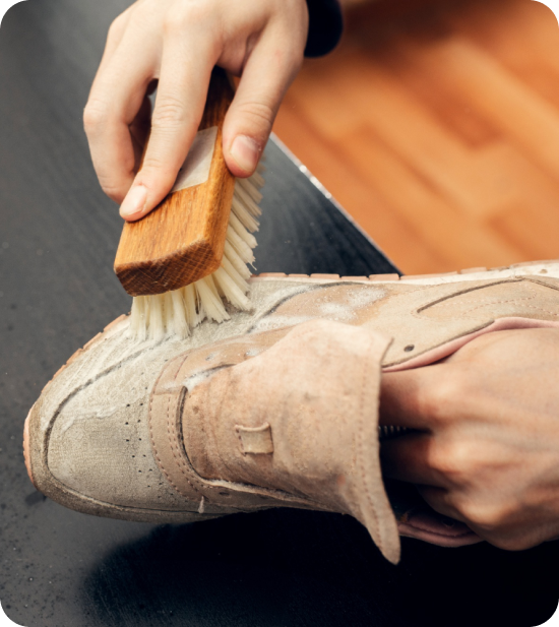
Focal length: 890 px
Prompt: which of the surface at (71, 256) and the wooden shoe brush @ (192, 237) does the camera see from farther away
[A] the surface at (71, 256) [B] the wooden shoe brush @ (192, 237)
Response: [A]

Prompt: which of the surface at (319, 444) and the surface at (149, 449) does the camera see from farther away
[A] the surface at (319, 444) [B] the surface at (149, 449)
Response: [B]

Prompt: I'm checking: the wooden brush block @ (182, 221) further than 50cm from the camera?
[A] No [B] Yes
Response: [A]

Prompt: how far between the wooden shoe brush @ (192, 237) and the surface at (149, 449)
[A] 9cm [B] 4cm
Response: [A]

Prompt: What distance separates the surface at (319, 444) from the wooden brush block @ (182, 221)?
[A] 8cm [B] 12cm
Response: [B]

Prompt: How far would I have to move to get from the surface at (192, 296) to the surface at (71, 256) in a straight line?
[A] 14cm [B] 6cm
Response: [A]

